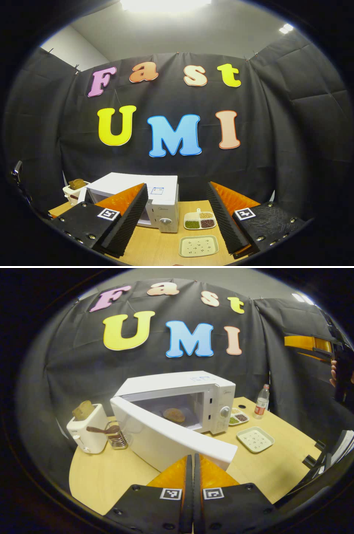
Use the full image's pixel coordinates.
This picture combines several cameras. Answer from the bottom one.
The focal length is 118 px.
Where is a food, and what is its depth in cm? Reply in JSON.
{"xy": [174, 415], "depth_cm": 57.4}
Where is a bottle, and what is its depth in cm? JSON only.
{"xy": [261, 401], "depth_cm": 59.8}
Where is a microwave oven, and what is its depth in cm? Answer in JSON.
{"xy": [193, 389], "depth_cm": 40.1}
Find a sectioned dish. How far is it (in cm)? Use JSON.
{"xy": [239, 417], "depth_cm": 66.0}
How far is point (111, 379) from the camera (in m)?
0.582
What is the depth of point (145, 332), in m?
0.567
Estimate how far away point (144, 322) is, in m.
0.533
